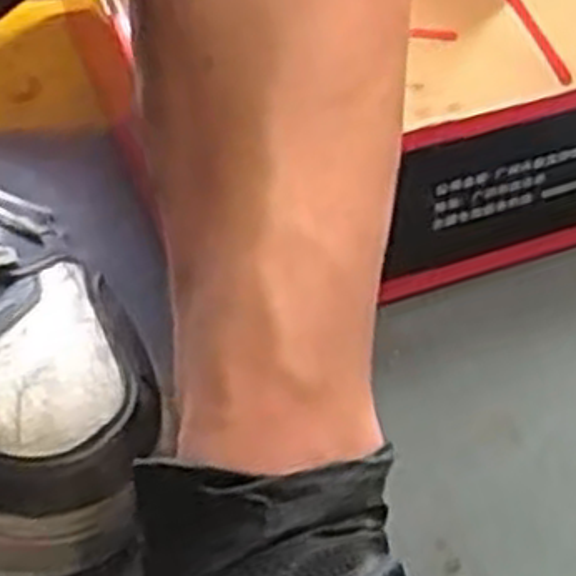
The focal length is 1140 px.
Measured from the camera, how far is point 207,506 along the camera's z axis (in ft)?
0.935

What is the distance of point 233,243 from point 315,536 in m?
0.078

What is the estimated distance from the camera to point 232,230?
306 millimetres

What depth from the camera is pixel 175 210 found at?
0.326 metres

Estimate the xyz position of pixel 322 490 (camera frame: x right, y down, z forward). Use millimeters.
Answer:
(9, 50, 288)

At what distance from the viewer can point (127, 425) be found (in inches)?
15.09

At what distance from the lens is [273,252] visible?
301 millimetres

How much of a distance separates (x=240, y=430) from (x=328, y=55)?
10.5 centimetres

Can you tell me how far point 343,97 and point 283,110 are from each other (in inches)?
0.70

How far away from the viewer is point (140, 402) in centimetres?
39.2

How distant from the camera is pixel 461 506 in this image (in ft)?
1.329

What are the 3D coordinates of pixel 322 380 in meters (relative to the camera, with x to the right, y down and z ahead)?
(0.009, 0.024, 0.297)

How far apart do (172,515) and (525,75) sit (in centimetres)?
36.0

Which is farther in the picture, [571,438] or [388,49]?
[571,438]

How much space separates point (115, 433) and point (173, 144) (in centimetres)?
10.3

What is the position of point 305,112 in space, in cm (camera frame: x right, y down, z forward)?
(0.5, -4.8, 30.9)

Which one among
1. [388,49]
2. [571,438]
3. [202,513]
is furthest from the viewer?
[571,438]

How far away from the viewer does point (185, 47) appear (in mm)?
323

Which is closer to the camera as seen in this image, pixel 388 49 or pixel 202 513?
pixel 202 513

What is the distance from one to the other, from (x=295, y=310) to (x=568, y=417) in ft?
0.562

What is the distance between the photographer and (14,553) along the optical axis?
381 mm

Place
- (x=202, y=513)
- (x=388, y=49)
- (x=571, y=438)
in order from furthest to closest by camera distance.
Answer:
(x=571, y=438)
(x=388, y=49)
(x=202, y=513)
